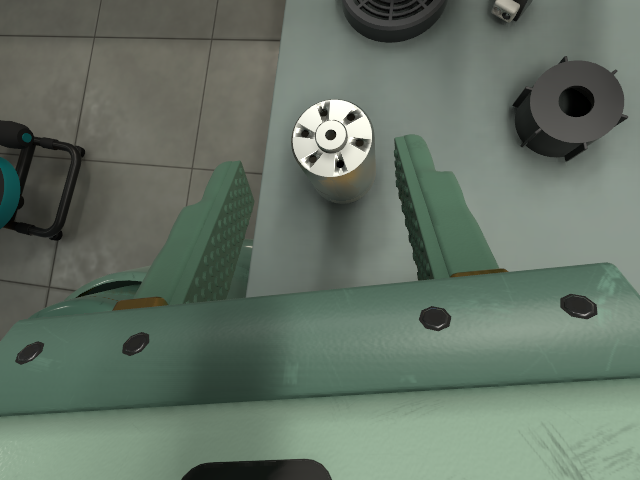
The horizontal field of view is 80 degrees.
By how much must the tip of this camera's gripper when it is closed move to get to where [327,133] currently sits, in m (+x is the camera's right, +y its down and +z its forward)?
(0.004, -0.026, 0.039)

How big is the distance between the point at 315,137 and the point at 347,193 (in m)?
0.044

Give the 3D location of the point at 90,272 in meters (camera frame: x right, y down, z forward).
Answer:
(-0.682, 0.097, 1.137)

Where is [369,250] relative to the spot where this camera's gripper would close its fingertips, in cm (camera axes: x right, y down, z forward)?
(3.1, 3.4, 9.1)

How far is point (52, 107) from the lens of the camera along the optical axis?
1.220 metres

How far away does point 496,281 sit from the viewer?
63 millimetres

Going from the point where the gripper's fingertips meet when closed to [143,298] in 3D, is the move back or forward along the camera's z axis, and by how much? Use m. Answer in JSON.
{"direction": "back", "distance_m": 0.061}

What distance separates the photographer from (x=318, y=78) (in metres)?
0.258

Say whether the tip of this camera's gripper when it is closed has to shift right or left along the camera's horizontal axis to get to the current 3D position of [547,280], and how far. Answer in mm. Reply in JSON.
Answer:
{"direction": "right", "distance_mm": 36}

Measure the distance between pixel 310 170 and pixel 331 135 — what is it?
5.6 centimetres

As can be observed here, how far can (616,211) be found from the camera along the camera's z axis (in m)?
0.221

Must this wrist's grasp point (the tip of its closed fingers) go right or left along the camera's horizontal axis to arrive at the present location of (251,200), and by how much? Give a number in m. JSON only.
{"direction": "left", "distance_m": 0.027}

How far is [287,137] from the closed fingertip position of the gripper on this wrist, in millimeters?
117

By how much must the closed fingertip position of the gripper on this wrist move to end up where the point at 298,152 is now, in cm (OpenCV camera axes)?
(-1.1, -1.7, 4.1)

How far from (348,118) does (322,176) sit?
0.044 metres

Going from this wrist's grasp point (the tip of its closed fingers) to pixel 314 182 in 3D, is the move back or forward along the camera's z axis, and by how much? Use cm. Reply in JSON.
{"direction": "forward", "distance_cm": 5.7}

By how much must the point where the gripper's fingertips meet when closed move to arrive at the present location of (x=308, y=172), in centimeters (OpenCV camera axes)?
(-0.6, -0.7, 4.0)

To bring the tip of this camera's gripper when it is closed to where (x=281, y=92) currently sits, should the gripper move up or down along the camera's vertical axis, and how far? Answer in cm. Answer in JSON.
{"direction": "up", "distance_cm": 7.4}

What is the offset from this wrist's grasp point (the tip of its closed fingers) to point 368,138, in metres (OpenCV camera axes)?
(0.024, -0.023, 0.037)

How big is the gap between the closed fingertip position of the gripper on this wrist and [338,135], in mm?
43
